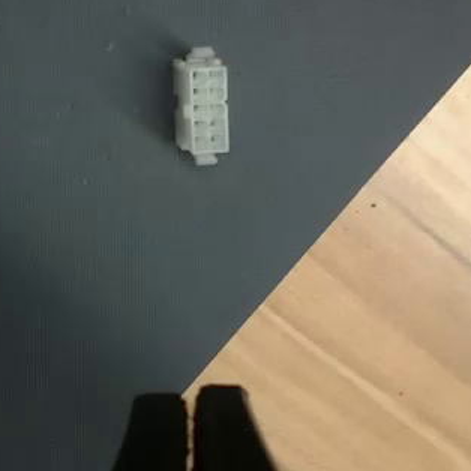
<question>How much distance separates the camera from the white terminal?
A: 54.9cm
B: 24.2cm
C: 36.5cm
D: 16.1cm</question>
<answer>B</answer>
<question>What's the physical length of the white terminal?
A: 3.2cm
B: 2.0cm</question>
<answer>A</answer>
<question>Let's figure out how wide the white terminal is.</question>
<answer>1.4cm</answer>
